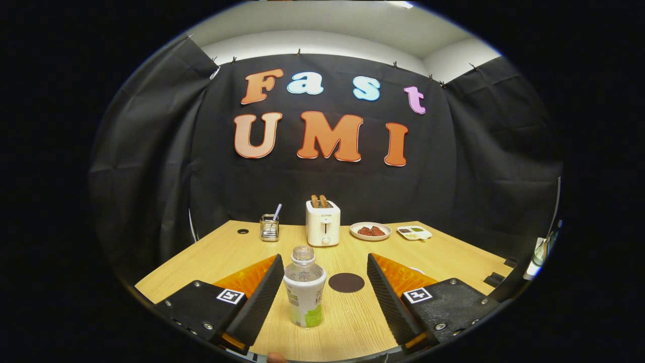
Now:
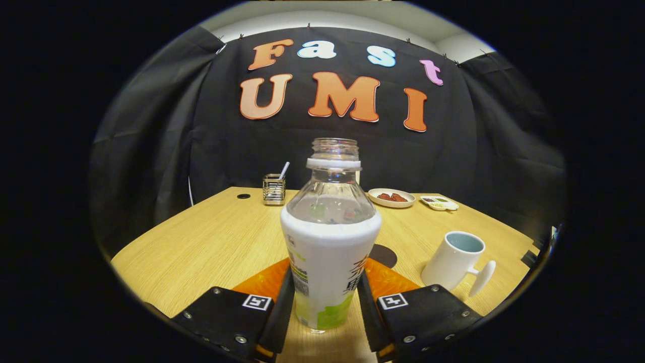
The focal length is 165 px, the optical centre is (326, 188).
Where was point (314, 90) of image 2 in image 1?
[302, 131]
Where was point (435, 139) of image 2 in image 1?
[414, 172]
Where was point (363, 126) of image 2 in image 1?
[347, 166]
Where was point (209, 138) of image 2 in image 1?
[207, 173]
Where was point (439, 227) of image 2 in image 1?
[410, 256]
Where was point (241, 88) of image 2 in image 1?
[235, 124]
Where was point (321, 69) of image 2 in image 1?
[308, 107]
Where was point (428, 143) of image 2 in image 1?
[407, 177]
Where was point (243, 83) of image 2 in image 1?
[236, 119]
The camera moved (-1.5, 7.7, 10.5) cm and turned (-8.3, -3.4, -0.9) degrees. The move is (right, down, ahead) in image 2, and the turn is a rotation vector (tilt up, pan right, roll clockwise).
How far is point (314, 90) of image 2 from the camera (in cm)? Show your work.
Match in image 1: (302, 131)
Lens distortion: too large to triangulate
Depth by eye ≈ 66.1 cm
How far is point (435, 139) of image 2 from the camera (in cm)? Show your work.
Match in image 1: (414, 172)
Lens distortion: too large to triangulate
Depth by eye ≈ 74.2 cm
